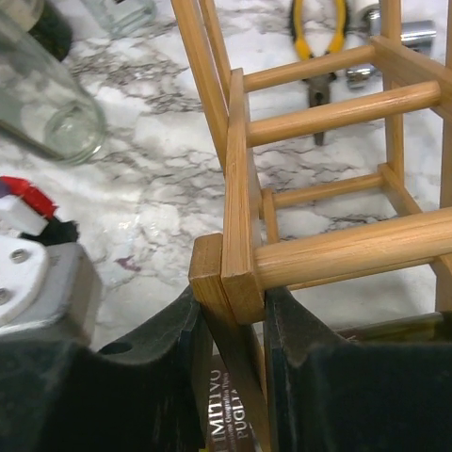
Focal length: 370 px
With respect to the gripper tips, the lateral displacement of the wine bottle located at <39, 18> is 20.4 cm left.
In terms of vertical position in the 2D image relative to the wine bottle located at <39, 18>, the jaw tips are further down.
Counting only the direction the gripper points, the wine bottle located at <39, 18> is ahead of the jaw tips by 30.6 cm.
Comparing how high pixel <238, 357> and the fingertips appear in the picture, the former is lower.
